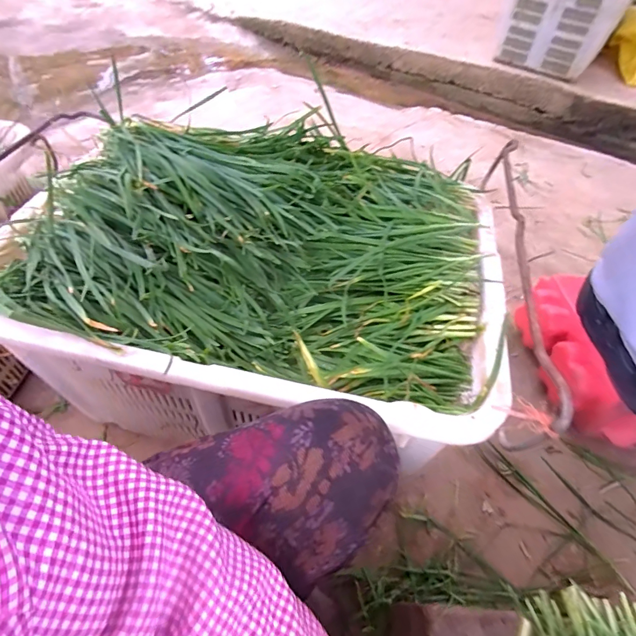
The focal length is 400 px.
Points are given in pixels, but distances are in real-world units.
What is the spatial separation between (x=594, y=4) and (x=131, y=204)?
1943 millimetres

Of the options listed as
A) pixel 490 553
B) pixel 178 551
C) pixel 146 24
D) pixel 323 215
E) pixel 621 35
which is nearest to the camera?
pixel 178 551

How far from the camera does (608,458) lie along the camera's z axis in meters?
0.76

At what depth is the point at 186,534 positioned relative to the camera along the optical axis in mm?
257

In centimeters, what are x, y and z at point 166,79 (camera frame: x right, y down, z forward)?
(-67.2, -106.1, 175.5)

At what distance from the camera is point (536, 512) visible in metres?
0.69

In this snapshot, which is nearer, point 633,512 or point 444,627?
point 444,627

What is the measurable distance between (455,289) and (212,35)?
87.89 inches

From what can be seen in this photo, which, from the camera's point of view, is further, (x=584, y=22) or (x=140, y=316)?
(x=584, y=22)

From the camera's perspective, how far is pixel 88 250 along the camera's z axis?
50.1cm

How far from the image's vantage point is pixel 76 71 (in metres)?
1.66

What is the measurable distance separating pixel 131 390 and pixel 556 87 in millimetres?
2075

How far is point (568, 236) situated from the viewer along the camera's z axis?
3.936 ft

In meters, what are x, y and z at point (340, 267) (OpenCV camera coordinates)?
(0.031, -0.070, 0.551)

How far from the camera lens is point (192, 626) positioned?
0.23m

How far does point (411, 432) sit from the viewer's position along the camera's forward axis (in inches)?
16.14

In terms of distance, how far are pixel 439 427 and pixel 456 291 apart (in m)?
0.19

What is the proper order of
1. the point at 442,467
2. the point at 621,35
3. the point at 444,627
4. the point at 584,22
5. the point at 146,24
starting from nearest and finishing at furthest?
1. the point at 444,627
2. the point at 442,467
3. the point at 584,22
4. the point at 621,35
5. the point at 146,24

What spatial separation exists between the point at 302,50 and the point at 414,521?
7.441 ft

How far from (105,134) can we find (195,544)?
581 mm

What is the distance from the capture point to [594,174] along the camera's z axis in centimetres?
147.4

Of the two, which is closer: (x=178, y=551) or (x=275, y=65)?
(x=178, y=551)

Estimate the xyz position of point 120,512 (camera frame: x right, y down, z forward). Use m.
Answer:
(-0.121, 0.119, 0.241)
